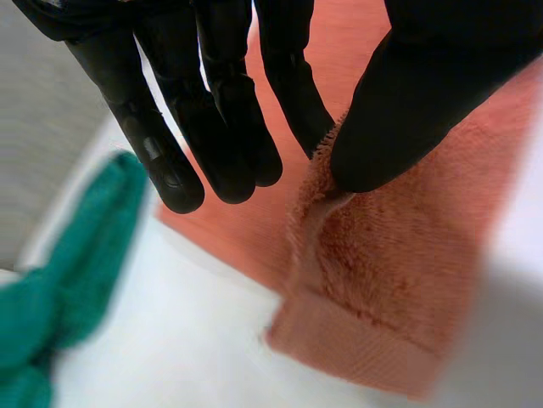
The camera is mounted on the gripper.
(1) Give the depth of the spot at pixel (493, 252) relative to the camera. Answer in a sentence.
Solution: It's roughly 16.0 cm from the lens.
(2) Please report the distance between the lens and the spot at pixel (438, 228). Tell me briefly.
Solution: Maybe 17.6 cm.
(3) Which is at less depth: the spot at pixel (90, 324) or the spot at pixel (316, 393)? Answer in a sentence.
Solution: The spot at pixel (316, 393) is closer to the camera.
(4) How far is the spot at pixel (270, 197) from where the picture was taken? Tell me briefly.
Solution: About 25.8 cm.
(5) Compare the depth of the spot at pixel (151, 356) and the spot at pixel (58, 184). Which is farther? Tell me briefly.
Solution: Looks like the spot at pixel (58, 184).
